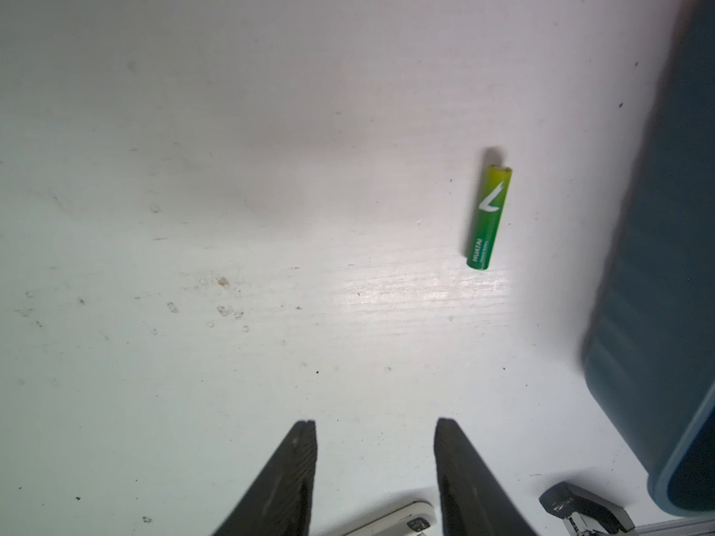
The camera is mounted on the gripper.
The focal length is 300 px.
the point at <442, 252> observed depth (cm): 13.9
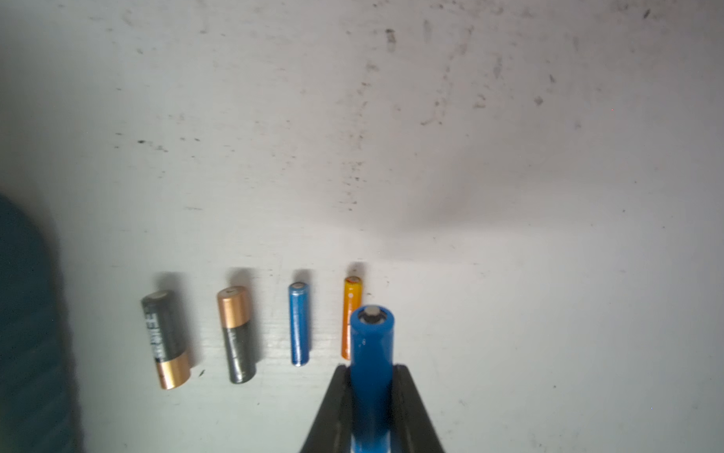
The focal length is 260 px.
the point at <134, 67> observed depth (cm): 12.3
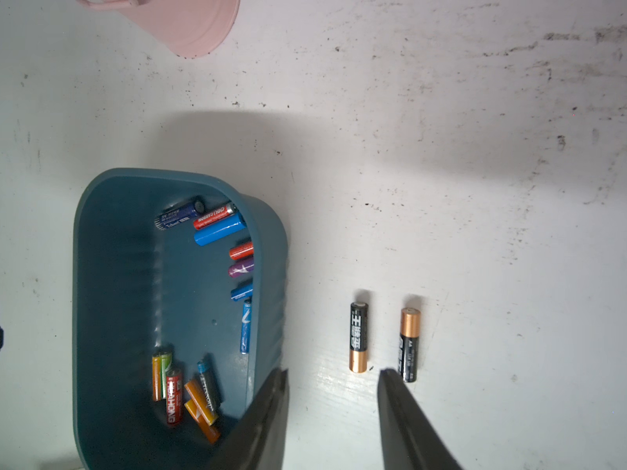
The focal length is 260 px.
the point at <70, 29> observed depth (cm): 28.9
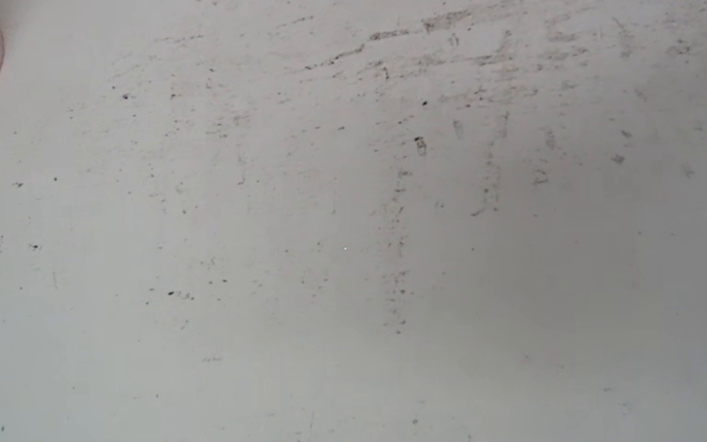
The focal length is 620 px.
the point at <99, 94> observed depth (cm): 33.3
